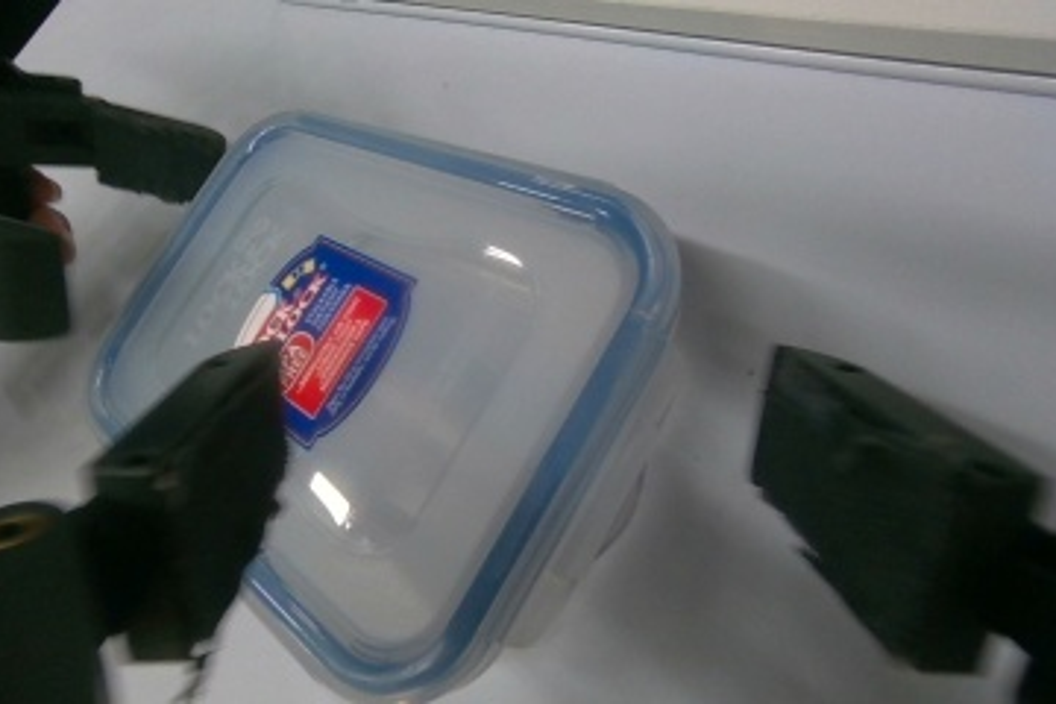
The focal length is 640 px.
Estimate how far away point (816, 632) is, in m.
0.113
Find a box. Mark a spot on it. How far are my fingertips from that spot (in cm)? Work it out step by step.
Where the fingertips would meet: pixel (507, 388), depth: about 11.2 cm
Box: pixel (406, 397), depth: about 10.8 cm
Forward = object depth - fingertip depth = 10.8 - 11.2 = -0.4 cm
Right of the fingertips: about -1.7 cm
Down from the fingertips: about 0.1 cm
Distance = sqrt(forward^2 + right^2 + down^2) = sqrt((-0.4)^2 + (-1.7)^2 + 0.1^2) = 1.7 cm
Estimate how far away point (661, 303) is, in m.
0.097
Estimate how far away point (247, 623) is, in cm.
16.8
